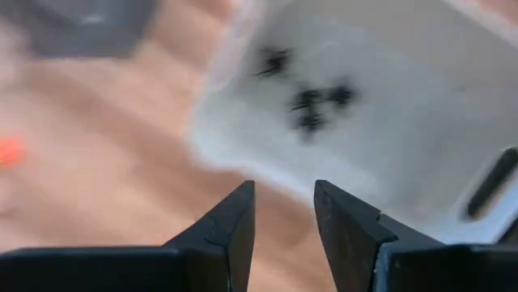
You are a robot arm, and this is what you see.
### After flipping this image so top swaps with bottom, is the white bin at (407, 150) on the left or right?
Right.

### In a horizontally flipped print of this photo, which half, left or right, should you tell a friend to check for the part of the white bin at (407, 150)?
Left.

